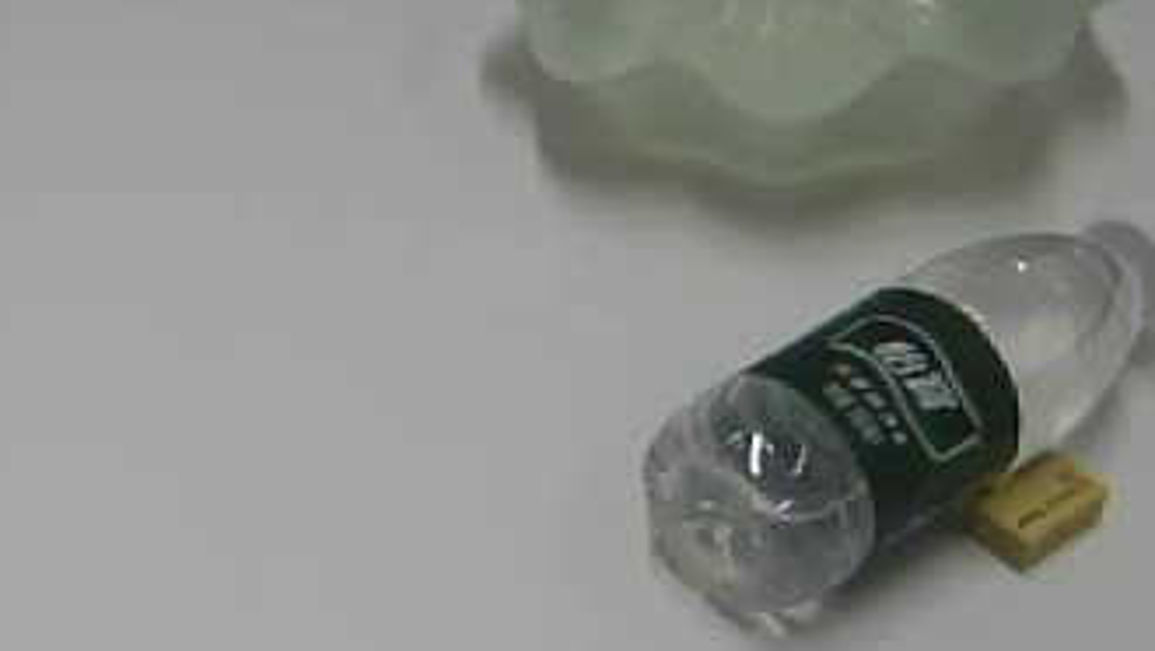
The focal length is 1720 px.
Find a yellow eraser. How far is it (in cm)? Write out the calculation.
Pixel: (1051, 498)
Edge pixels: (983, 544), (1087, 473)
Size in the image = sqrt((1087 - 983)**2 + (544 - 473)**2) = 126 px
Real size ~ 3.5 cm
Distance from the camera = focal length * real size / size in the image = 1720 * 3.5 / 126 = 47.8 cm
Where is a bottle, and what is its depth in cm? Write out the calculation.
Pixel: (971, 362)
Edge pixels: (865, 300), (981, 479)
Size in the image = sqrt((981 - 865)**2 + (479 - 300)**2) = 213 px
Real size ~ 5.4 cm
Distance from the camera = focal length * real size / size in the image = 1720 * 5.4 / 213 = 43.6 cm
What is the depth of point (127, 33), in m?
0.651
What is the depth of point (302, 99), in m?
0.614
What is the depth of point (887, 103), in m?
0.529
